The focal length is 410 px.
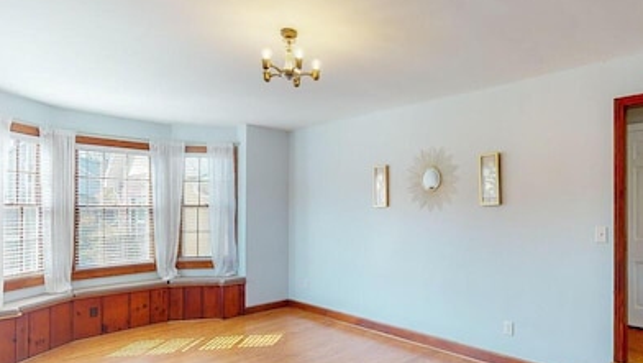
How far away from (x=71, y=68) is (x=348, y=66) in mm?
2155

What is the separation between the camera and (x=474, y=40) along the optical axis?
2633mm

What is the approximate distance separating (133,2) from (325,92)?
1899 millimetres

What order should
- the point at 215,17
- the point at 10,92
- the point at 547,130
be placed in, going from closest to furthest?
1. the point at 215,17
2. the point at 547,130
3. the point at 10,92

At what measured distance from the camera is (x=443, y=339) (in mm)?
3839

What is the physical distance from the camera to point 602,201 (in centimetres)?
276

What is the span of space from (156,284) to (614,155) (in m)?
5.11

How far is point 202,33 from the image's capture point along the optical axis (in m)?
2.81

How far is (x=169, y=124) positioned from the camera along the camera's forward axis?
5.81 meters

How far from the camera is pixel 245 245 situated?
18.4 feet

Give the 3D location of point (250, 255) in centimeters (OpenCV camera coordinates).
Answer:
(-88, 99, 561)

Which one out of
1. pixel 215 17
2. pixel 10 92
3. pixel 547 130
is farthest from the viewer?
pixel 10 92

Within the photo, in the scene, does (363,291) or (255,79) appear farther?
(363,291)

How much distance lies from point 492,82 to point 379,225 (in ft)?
6.60

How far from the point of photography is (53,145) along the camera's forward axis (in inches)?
194

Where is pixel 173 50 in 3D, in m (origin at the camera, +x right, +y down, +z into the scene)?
(-0.98, -0.90, 3.13)

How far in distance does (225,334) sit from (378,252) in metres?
1.93

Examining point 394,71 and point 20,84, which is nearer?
point 394,71

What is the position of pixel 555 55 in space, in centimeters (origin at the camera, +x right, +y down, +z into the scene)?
(169, -91, 277)

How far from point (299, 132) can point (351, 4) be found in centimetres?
368

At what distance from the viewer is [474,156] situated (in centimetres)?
368

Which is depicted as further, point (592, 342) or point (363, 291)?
point (363, 291)

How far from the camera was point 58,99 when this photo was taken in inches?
185
